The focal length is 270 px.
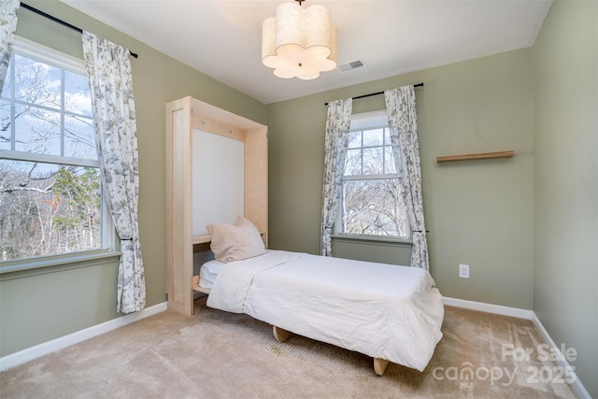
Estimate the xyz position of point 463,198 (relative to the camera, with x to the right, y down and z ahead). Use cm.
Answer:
(174, -1, 281)

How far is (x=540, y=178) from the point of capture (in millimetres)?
2311

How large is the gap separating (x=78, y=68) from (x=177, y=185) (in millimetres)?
1193

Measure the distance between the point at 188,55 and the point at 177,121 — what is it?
743 mm

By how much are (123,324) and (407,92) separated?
3.66 metres

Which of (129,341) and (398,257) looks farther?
(398,257)

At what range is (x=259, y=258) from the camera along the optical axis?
2.73 metres

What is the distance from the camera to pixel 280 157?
4.00 meters

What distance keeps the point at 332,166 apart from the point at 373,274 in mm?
1619

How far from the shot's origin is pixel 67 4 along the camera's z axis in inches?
80.9

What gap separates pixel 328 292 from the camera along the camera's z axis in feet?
6.25

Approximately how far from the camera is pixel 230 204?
347 centimetres

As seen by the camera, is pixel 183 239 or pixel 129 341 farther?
pixel 183 239

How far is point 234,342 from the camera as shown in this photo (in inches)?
83.4

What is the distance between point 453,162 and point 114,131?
328 cm

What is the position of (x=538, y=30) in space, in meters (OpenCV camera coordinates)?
(2.07, -1.46, 2.29)

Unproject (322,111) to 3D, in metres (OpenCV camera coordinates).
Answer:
(0.33, -1.21, 3.64)

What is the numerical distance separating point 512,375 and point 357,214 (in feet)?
6.79

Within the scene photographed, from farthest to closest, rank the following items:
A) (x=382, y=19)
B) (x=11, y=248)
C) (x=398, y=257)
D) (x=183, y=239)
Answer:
(x=398, y=257) > (x=183, y=239) > (x=382, y=19) > (x=11, y=248)

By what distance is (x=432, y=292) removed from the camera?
7.26ft

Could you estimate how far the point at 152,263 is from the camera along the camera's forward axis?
261cm

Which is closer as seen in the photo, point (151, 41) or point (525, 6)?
point (525, 6)

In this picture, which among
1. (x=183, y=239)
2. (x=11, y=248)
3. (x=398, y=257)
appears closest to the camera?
(x=11, y=248)
